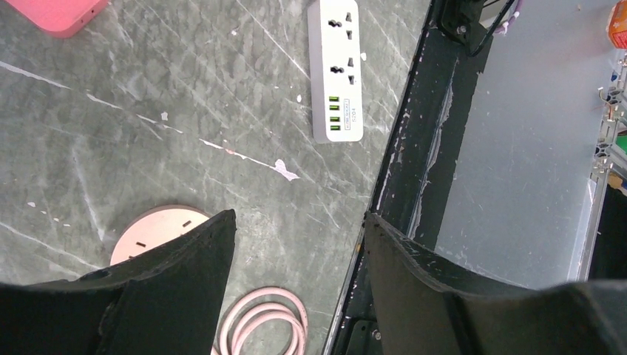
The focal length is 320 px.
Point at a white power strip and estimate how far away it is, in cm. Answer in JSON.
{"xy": [332, 14], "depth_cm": 34.5}
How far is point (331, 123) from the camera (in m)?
0.348
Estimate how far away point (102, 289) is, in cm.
5.7
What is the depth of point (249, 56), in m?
0.336
